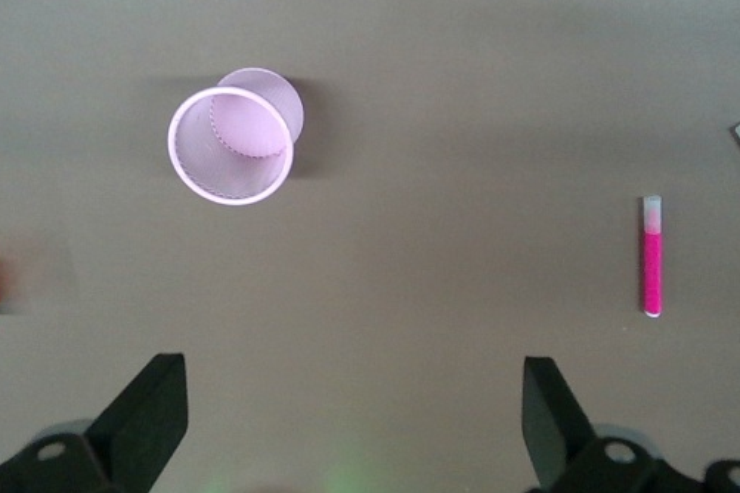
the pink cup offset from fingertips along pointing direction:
350 millimetres
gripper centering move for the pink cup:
Left: 130 millimetres, up: 60 millimetres
